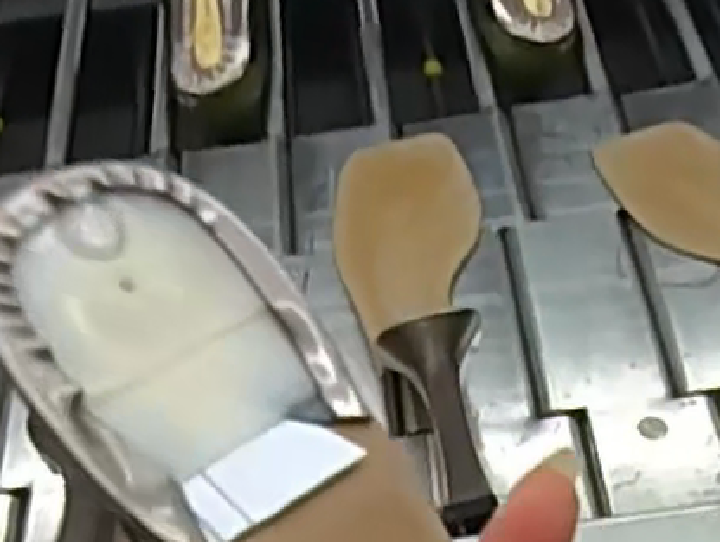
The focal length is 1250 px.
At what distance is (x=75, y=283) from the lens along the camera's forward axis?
0.180 meters

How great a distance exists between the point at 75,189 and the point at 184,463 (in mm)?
45

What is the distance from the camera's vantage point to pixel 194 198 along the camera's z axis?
0.197 m

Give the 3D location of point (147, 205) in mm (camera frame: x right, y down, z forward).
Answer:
(-32, -10, 193)

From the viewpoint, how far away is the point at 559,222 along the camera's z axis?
65.5 cm

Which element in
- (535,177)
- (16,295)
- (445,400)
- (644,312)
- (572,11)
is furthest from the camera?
(572,11)

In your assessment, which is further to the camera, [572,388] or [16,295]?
[572,388]

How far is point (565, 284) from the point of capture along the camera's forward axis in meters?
0.621

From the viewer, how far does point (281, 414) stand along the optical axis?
18.6 cm

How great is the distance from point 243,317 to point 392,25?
1.014m

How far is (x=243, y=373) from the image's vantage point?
0.614 feet

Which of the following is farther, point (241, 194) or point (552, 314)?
point (241, 194)

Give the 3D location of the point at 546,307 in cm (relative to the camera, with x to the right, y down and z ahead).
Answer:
(9.2, 1.8, 61.1)

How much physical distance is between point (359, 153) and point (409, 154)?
1.12 inches

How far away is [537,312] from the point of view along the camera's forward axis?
0.609 meters

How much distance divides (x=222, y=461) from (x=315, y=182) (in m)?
0.524

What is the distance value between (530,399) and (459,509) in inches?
3.40

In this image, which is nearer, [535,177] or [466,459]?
[466,459]

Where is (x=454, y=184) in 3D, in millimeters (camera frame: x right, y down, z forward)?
(51, -47, 680)

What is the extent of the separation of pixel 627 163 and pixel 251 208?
20.7cm

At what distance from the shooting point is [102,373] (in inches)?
6.89

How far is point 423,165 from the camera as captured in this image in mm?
693

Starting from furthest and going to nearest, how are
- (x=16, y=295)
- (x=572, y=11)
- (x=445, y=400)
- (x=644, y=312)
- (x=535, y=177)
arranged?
(x=572, y=11) → (x=535, y=177) → (x=644, y=312) → (x=445, y=400) → (x=16, y=295)
